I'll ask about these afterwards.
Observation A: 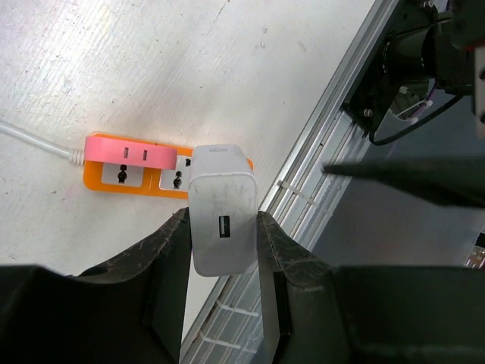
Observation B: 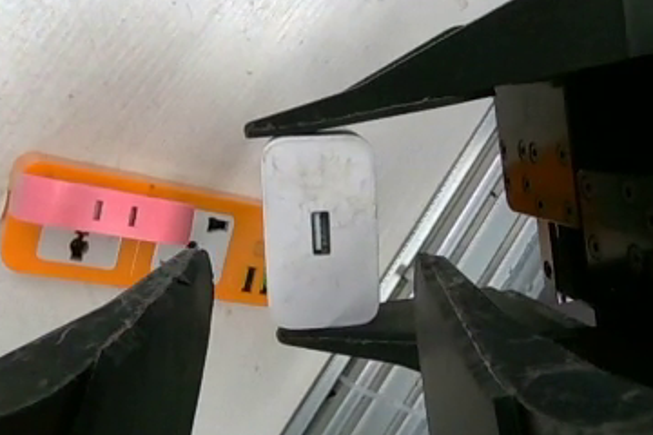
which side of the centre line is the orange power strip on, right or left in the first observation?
left
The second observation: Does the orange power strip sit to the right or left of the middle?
left
